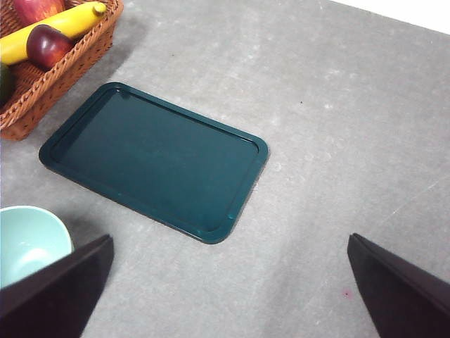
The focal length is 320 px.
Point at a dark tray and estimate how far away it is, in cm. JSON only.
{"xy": [155, 158], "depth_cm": 41.7}
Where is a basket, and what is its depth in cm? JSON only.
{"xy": [41, 88], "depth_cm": 39.7}
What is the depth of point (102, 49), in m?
0.507
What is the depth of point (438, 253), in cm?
36.7
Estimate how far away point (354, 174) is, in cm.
42.1
